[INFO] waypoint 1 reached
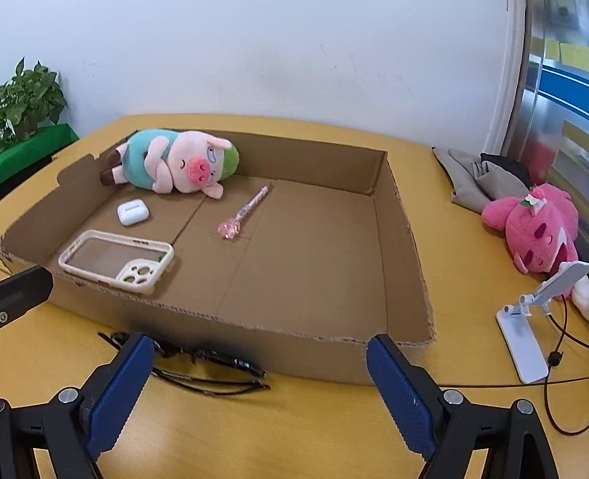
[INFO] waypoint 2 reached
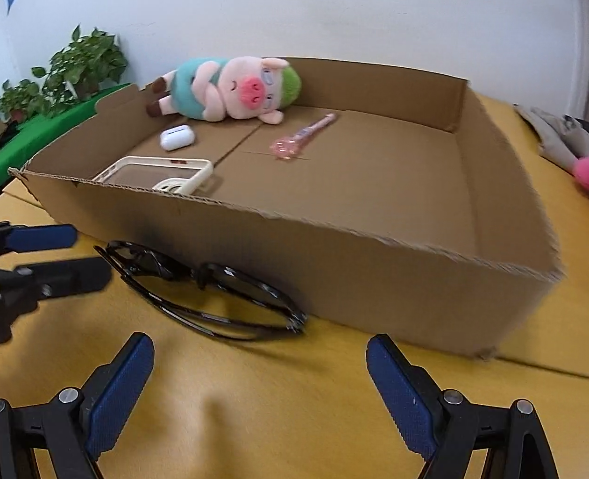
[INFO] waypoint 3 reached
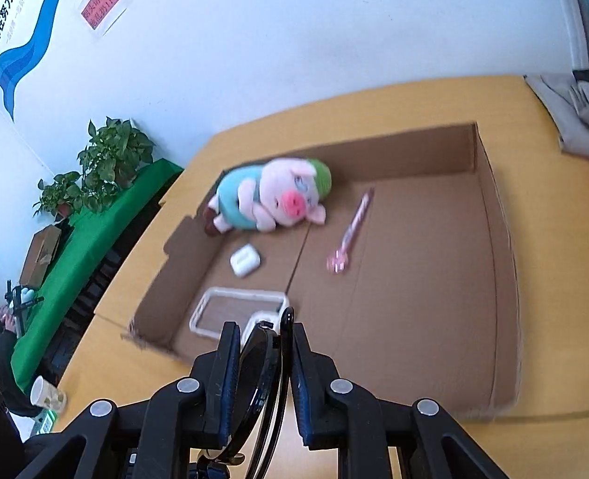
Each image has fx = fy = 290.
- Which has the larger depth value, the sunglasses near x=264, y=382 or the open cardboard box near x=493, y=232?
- The open cardboard box
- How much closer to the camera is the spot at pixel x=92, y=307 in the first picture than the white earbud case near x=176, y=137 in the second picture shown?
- 0.110 m
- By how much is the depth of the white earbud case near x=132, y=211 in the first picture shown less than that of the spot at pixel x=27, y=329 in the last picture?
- 0.383 m
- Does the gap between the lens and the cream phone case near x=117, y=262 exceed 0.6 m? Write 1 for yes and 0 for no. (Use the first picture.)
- 0
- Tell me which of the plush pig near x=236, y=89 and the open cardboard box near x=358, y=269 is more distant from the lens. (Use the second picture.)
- The plush pig
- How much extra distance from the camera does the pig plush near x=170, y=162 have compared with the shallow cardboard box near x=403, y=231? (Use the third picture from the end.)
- ~0.089 m
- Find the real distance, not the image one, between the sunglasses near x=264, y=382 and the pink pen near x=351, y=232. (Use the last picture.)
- ~0.302 m
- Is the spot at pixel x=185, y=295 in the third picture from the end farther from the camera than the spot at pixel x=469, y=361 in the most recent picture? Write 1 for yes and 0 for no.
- 1
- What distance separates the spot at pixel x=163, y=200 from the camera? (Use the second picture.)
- ~0.121 m
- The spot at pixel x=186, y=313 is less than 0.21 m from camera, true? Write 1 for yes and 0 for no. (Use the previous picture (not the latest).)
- 1
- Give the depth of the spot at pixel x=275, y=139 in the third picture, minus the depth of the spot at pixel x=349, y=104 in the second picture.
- 0.349 m
